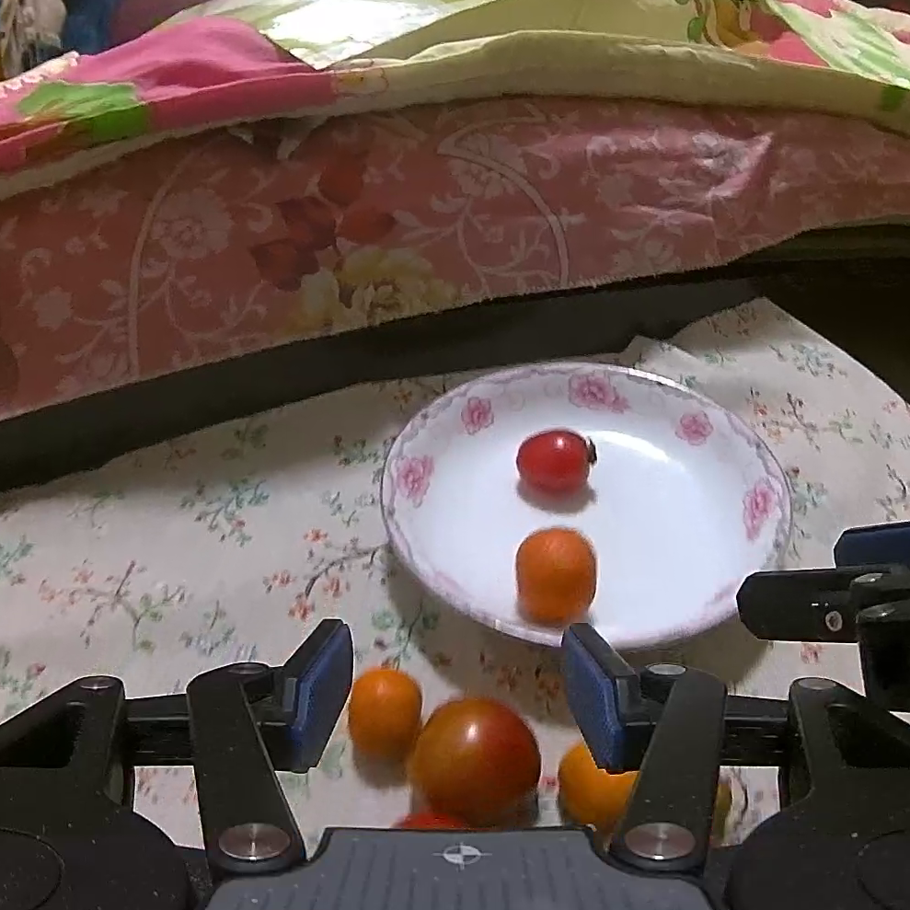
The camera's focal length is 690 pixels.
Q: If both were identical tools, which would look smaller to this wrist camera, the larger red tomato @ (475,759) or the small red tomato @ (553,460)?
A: the small red tomato
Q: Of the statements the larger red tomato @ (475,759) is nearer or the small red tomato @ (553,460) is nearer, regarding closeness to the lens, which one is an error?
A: the small red tomato is nearer
